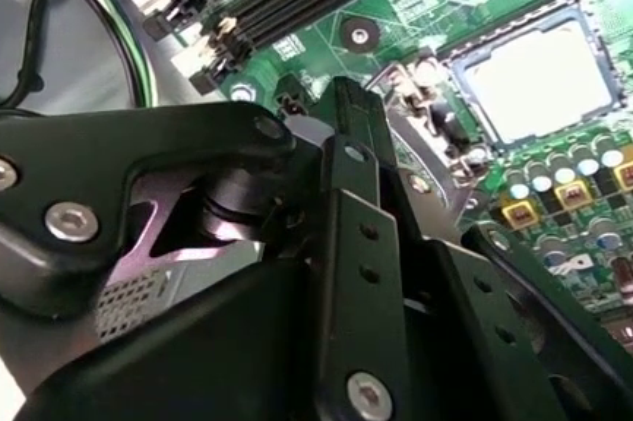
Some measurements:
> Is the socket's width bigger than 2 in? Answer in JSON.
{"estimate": false}
